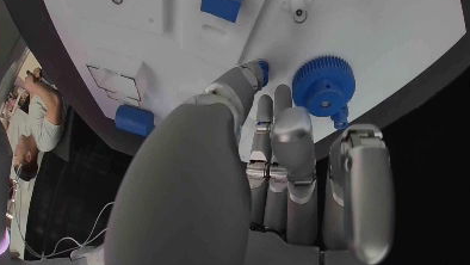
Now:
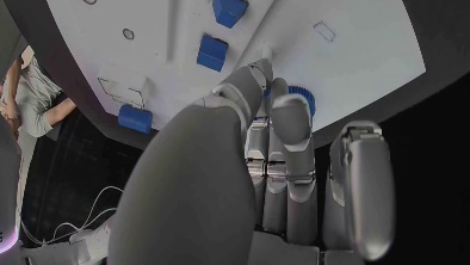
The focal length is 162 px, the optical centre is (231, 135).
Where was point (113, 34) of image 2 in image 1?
[101, 0]
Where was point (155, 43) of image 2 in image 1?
[148, 3]
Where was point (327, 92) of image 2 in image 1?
[369, 64]
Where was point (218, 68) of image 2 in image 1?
[233, 14]
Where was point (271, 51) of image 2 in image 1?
[302, 0]
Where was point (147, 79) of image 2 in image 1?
[143, 64]
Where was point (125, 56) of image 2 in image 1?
[117, 35]
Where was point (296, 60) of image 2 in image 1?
[334, 13]
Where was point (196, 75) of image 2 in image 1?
[202, 47]
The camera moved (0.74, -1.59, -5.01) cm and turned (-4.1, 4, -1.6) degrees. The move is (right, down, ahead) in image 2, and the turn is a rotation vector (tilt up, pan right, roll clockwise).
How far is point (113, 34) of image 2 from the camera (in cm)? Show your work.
Match in image 1: (101, 0)
Lens distortion: too large to triangulate
Depth ≈ 12.4 cm
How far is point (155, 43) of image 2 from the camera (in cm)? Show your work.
Match in image 1: (148, 3)
Lens distortion: too large to triangulate
Depth ≈ 13.4 cm
